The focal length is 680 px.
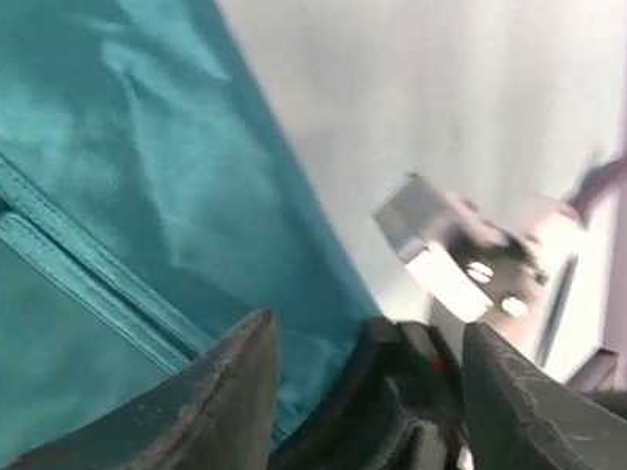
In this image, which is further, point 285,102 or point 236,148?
point 285,102

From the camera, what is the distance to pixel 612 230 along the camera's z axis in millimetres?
641

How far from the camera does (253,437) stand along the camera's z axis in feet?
0.392

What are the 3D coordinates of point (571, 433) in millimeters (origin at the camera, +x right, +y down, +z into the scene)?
(32, 24, 80)

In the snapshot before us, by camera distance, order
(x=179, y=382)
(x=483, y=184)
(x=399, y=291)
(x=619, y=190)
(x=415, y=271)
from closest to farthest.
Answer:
(x=179, y=382), (x=415, y=271), (x=399, y=291), (x=483, y=184), (x=619, y=190)

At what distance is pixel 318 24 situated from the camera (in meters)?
0.286

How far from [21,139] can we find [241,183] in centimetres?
8.1

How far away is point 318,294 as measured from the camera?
289mm

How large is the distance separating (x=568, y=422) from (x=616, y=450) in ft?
0.036

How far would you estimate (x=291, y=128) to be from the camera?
28.5cm

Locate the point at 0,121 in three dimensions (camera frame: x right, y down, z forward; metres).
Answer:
(-0.085, -0.031, 0.193)

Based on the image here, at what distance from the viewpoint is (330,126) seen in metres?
0.303

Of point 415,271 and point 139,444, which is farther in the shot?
point 415,271

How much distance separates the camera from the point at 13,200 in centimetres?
20.1

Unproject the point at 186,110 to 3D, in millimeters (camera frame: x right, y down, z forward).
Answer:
(-44, -43, 240)

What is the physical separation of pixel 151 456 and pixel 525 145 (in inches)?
16.73

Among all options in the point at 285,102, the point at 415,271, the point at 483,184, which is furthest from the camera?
the point at 483,184

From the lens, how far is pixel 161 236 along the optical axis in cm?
24.2

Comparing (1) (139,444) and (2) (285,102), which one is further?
(2) (285,102)

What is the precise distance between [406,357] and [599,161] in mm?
415

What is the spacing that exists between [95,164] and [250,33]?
8.0 cm

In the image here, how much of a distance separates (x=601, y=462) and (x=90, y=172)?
0.186 metres

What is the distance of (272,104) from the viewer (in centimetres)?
27.5
